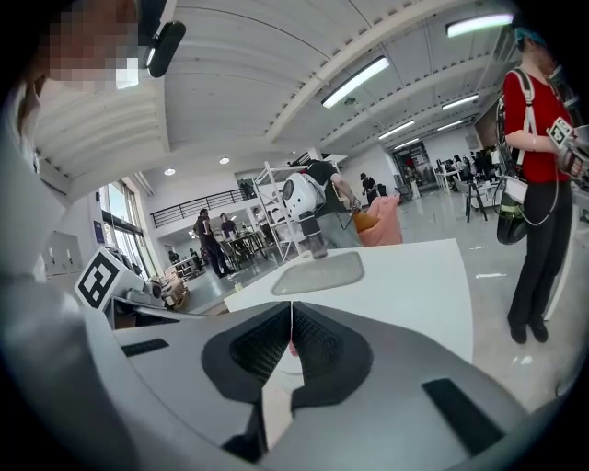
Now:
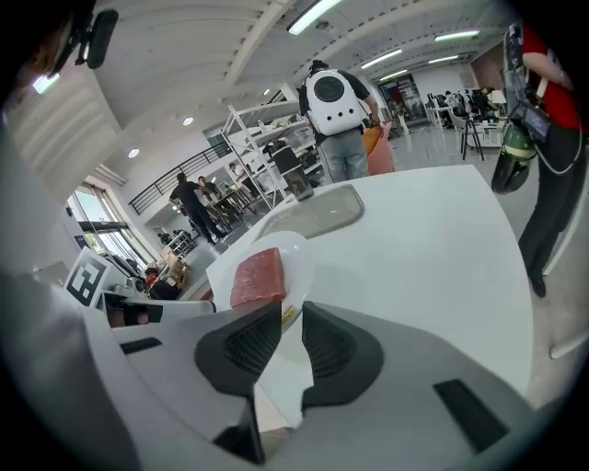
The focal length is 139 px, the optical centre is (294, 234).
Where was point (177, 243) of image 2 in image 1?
[183, 266]
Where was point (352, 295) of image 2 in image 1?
hidden
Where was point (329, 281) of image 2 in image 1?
hidden
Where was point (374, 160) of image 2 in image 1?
[382, 226]
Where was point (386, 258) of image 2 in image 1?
[373, 307]
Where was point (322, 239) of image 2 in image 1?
[331, 291]
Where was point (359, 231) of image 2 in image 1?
[357, 288]
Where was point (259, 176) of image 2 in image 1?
[279, 226]
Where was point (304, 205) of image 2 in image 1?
[317, 263]
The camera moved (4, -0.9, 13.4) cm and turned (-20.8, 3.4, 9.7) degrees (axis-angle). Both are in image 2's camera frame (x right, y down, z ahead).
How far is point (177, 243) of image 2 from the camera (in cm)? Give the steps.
Match in image 1: (183, 266)
Lens distortion: too large to triangulate
Depth ≈ 399.5 cm
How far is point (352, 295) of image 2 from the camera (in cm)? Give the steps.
Match in image 1: hidden, so can't triangulate
Depth ≈ 17.2 cm
